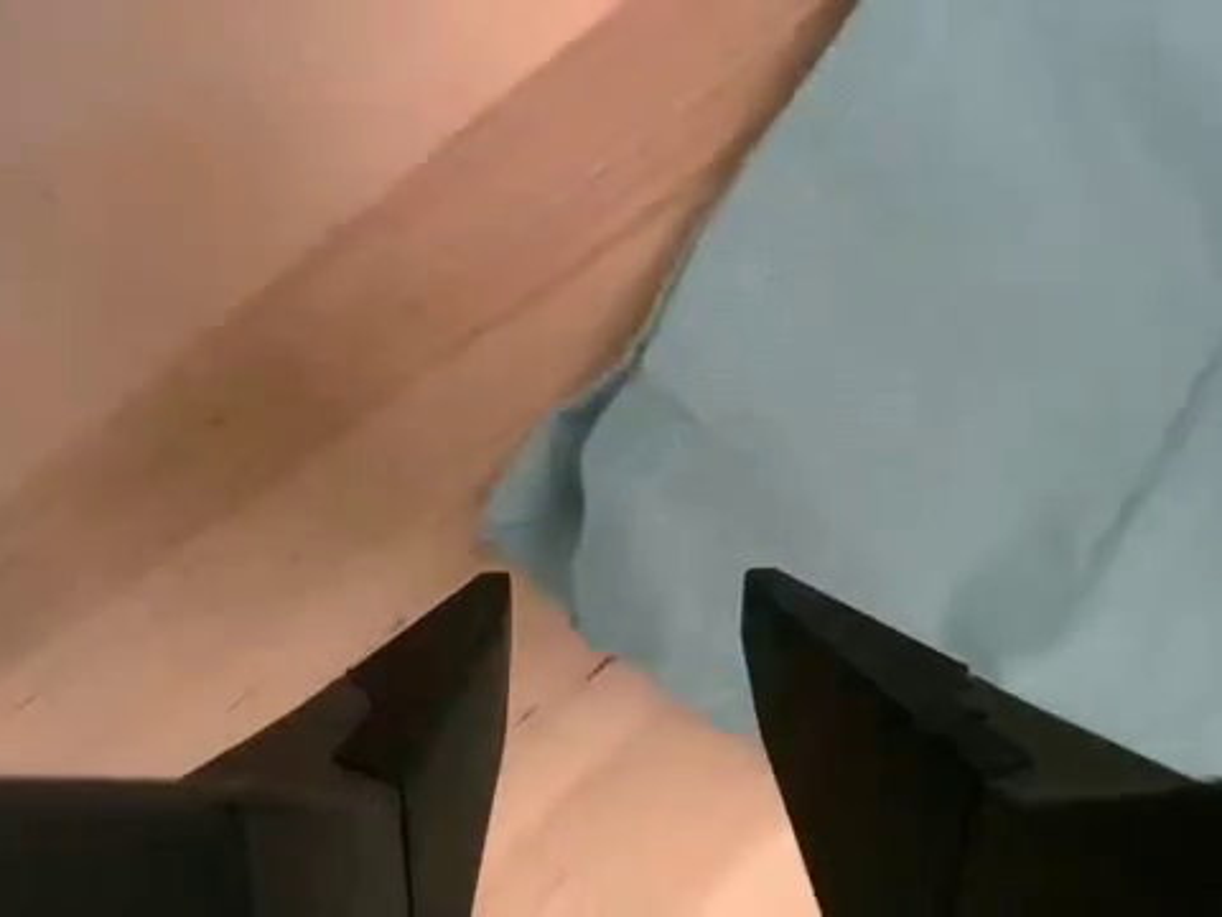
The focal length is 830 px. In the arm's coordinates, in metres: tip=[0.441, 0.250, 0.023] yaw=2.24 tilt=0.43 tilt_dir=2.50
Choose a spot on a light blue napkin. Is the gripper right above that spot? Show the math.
Light blue napkin: pixel (983, 398)
Spot straight below the gripper: (591, 579)
Offset right in the picture: about 0.073 m
Offset up in the picture: about 0.023 m
Picture right, in the arm's axes = (cos(yaw), sin(yaw)) = (cos(2.24), sin(2.24)) = (-0.620, 0.784)
Picture up, in the arm's axes = (-sin(yaw), cos(yaw)) = (-0.784, -0.620)
Move = offset right * picture right + offset up * picture up = 0.073 * (-0.620, 0.784) + 0.023 * (-0.784, -0.620) = (-0.063, 0.043) m
New position = tip + move = (0.441, 0.250) + (-0.063, 0.043) = (0.378, 0.293) m
Length of the move = sqrt((-0.063)^2 + 0.043^2) = 0.076 m
Lined up (within 0.02 m)? 0.076 >= 0.02, so no
